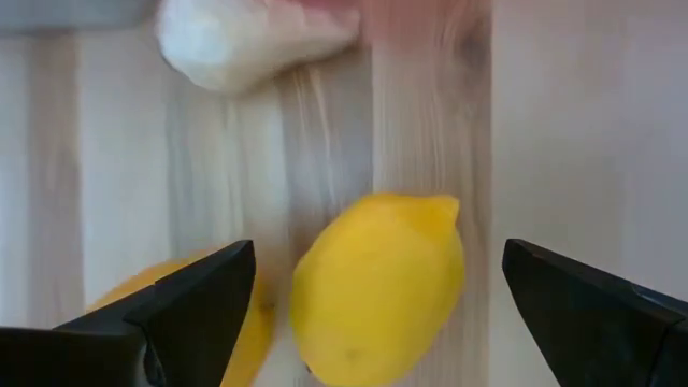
- Depth of the surface at (611, 214) minus depth of the surface at (531, 321)? I need it in cm.
- ~2.6 cm
- Depth of the surface at (217, 139) minus depth of the surface at (506, 260)? I need it in cm.
- ~3.6 cm
- Depth of the surface at (110, 174) minus depth of the surface at (407, 34)? I need it in cm.
- ~2.1 cm
- Taking depth into account, what's the distance between the surface at (217, 139) and the surface at (531, 321)? I need it in cm.
- ~12.7 cm
